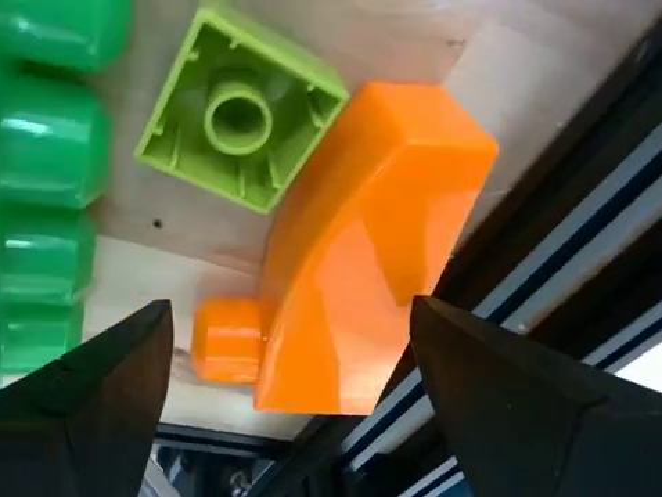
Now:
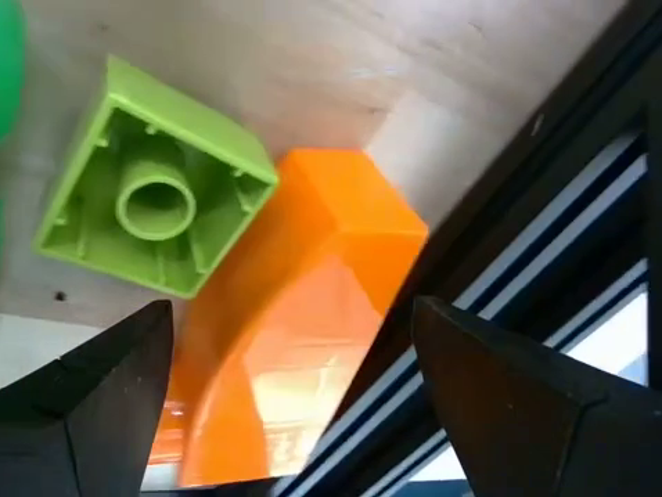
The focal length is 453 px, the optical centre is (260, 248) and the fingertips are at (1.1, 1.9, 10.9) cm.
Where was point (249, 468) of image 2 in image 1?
[322, 400]
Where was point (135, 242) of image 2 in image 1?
[220, 160]
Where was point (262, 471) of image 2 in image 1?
[335, 404]
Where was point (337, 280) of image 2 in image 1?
[406, 191]
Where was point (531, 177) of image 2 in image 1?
[628, 108]
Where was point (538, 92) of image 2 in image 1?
[643, 15]
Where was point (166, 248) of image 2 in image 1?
[247, 169]
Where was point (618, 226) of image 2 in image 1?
out of view
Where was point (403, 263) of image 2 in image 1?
[471, 182]
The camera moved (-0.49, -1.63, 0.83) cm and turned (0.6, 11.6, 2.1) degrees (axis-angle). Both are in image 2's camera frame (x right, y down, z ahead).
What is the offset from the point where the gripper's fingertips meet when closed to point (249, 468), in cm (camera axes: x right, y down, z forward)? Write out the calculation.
Same point in image 1: (322, 400)
Lens distortion: small
With the camera's turn undone = (322, 400) rotated by (-0.6, -11.6, -2.1) degrees = (236, 403)
Shift in y = 403 - 468 = -65 px
Pixels from centre = 403 - 248 = 155 px
Depth = (focal length × move down - pixels from centre × move ahead) / shift = (453 × (-1.63) - 155 × 0.83) / (-65) = (-738.39 - 128.65) / (-65) = -867.04 / (-65) = 13.3 cm
Right of the camera = (x - centre x) × depth / focal length = (249 - 260) × 13.3 / 453 = -0.3 cm
Down from the camera = (y - centre y) × depth / focal length = (468 - 248) × 13.3 / 453 = 6.5 cm
From the fingertips = (right, down, depth) - fingertips = (-0.3, 6.5, 13.3) - (1.1, 1.9, 10.9) = (-1.4, 4.6, 2.4) cm
Is that point where the fingertips would close? no
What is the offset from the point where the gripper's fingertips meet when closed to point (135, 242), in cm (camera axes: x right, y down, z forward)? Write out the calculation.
Same point in image 1: (220, 160)
Lens distortion: small
With the camera's turn undone = (220, 160) rotated by (-0.6, -11.6, -2.1) degrees = (121, 165)
Shift in y = 165 - 242 = -77 px
Pixels from centre = 165 - 248 = -83 px
Depth = (focal length × move down - pixels from centre × move ahead) / shift = (453 × (-1.63) - (-83) × 0.83) / (-77) = (-738.39 - (-68.89)) / (-77) = -669.5 / (-77) = 8.7 cm
Right of the camera = (x - centre x) × depth / focal length = (135 - 260) × 8.7 / 453 = -2.4 cm
Down from the camera = (y - centre y) × depth / focal length = (242 - 248) × 8.7 / 453 = -0.1 cm
From the fingertips = (right, down, depth) - fingertips = (-2.4, -0.1, 8.7) - (1.1, 1.9, 10.9) = (-3.5, -2.0, -2.2) cm
Is that point where the fingertips would close? no
